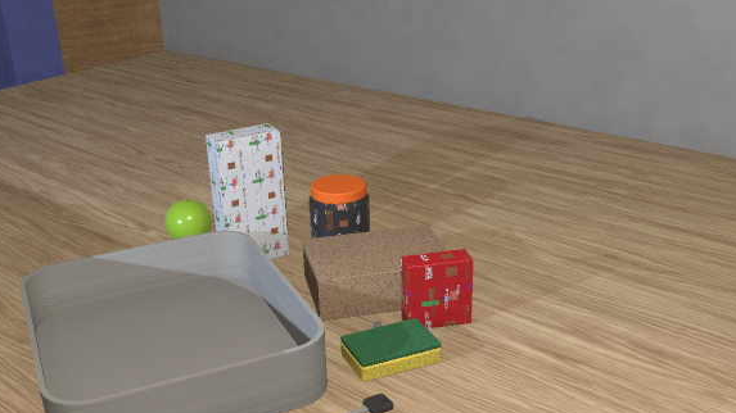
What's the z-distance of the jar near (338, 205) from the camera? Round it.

110 cm

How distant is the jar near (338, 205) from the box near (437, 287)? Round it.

21 cm

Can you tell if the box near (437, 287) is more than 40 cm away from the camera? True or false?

true

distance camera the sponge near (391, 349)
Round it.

88 cm

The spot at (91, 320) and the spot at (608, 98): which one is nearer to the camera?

the spot at (91, 320)

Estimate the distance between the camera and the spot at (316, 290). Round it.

99 cm

